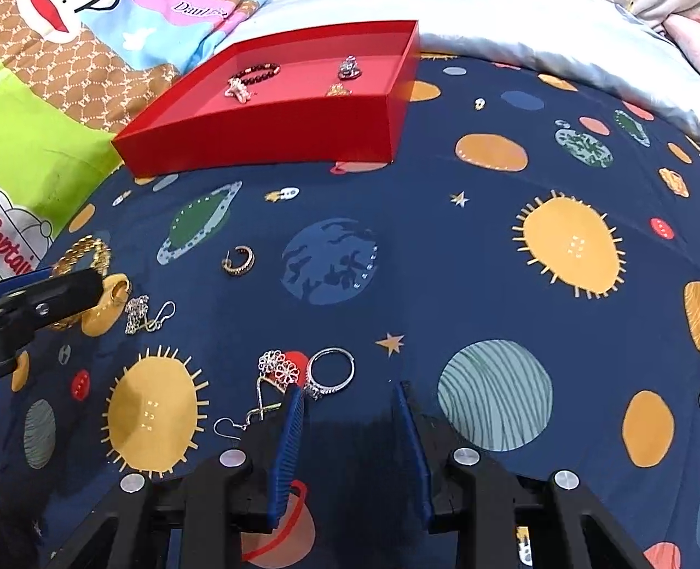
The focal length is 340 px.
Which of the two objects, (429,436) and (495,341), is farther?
(495,341)

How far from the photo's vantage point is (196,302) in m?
0.172

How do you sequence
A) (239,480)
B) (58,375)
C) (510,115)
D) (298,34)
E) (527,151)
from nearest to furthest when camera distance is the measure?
(239,480), (58,375), (527,151), (510,115), (298,34)

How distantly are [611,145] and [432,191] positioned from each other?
186 mm

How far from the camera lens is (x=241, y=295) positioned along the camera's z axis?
17.0cm

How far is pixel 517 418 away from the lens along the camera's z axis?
0.116 meters

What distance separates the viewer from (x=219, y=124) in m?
0.203

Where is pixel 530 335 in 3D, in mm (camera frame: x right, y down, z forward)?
(80, 21, 134)

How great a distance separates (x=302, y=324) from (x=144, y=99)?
0.401 meters

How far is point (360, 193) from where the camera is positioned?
19.6 centimetres

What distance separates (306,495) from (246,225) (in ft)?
0.501

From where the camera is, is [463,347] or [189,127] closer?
[463,347]

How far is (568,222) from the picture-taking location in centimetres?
16.4

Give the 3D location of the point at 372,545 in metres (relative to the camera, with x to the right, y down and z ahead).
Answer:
(0.009, 0.095, 0.097)

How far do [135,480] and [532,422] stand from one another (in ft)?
0.447

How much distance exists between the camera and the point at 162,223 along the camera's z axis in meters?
0.217

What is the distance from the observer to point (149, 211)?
23.0cm

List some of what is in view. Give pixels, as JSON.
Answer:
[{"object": "silver ring", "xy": [330, 372]}]
